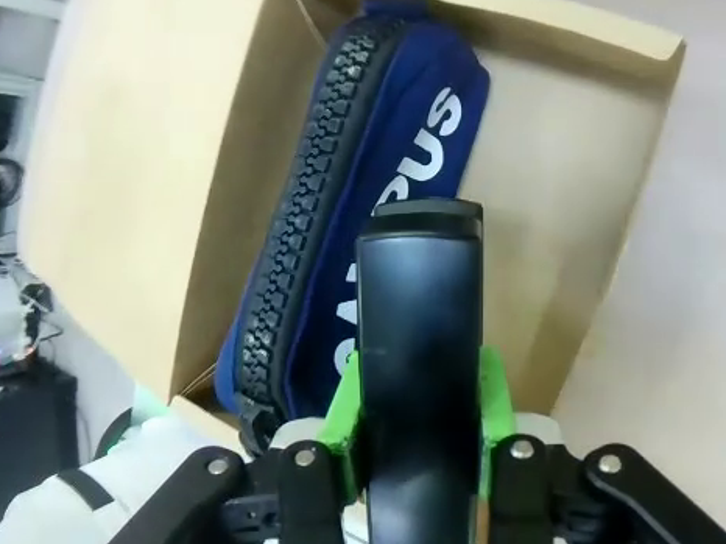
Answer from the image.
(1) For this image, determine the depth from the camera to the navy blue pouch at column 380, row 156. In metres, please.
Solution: 0.231 m.
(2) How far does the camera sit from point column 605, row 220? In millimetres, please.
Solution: 263 mm.
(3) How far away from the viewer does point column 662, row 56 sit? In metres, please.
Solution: 0.167 m.
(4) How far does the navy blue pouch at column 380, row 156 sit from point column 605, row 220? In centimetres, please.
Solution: 12.1 cm.
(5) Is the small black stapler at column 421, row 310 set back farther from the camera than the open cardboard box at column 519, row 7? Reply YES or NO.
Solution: NO.
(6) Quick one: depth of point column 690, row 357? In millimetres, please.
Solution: 254 mm.
